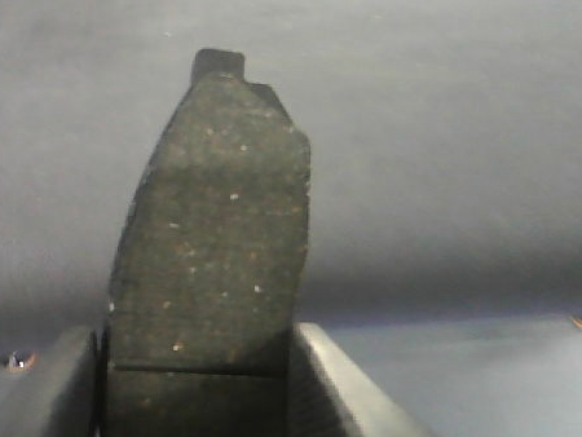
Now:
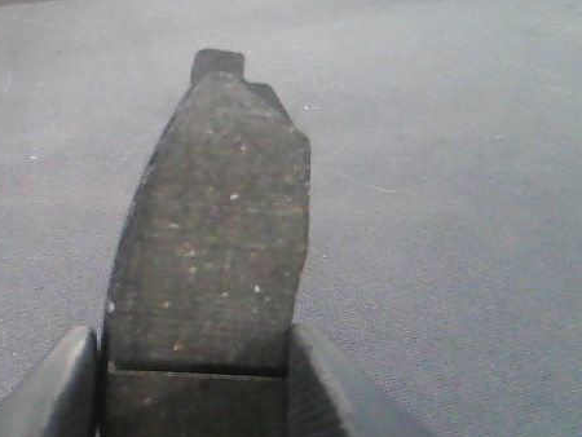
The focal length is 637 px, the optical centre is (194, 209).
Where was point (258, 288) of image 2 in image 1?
moved
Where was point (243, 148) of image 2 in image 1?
moved
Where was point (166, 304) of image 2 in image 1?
moved
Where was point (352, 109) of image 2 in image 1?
[413, 19]
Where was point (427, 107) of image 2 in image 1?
[473, 21]
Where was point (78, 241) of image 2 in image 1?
hidden
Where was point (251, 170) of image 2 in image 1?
moved
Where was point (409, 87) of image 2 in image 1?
[463, 8]
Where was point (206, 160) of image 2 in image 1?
moved
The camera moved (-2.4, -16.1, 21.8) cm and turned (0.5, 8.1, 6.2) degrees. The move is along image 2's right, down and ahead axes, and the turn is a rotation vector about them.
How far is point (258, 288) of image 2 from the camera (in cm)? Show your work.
Match in image 1: it moved, so can't triangulate
Estimated depth ~ 11.3 cm
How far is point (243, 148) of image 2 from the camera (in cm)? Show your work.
Match in image 1: it moved, so can't triangulate
Estimated depth ~ 11.5 cm
